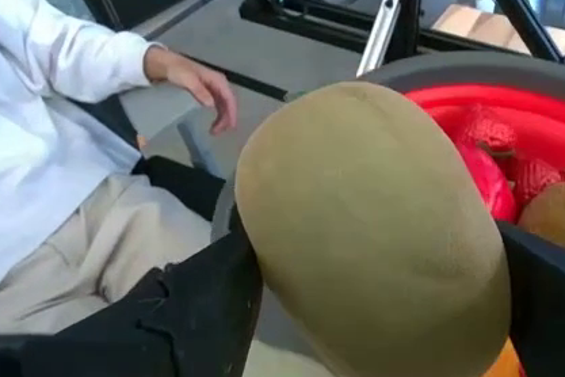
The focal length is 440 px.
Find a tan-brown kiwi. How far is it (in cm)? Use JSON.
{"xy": [373, 233], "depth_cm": 8.3}
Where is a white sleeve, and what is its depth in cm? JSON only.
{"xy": [14, 57], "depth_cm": 71.0}
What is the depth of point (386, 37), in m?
0.540
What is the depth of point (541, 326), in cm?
8.4
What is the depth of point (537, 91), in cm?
24.2
